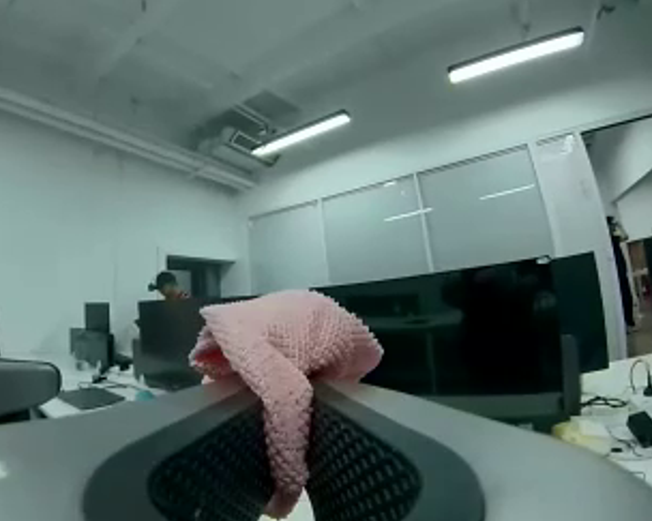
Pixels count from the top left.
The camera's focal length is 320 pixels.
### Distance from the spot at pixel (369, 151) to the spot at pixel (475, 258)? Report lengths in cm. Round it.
Roughly 160 cm.

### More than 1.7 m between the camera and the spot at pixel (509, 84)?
Yep.

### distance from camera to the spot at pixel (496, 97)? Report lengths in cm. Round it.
Roughly 280 cm.

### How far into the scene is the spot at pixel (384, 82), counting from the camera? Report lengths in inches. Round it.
Roughly 133 in.

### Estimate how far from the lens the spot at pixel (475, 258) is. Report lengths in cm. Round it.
Roughly 292 cm.

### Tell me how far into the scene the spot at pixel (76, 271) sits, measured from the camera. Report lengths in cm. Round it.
Roughly 249 cm.

